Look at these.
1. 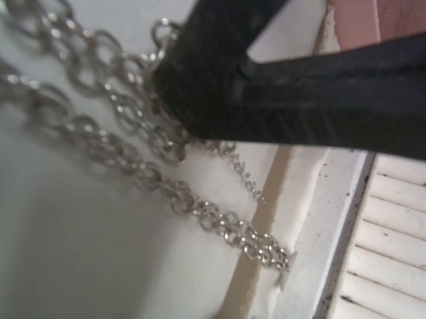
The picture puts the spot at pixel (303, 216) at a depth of 13 cm.
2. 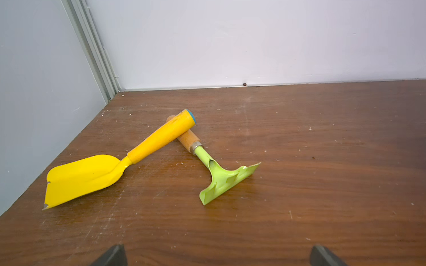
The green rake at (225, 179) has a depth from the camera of 24 cm.
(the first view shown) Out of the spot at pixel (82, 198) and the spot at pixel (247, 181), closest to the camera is the spot at pixel (82, 198).
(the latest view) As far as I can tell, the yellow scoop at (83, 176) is 27 cm from the camera.
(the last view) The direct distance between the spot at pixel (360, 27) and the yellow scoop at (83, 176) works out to 60 cm.
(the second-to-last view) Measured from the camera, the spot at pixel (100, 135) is 6 cm away.
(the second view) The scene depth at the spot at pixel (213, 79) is 52 cm.
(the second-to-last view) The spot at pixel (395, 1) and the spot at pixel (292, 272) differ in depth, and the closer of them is the spot at pixel (292, 272).
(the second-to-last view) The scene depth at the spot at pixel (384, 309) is 12 cm.
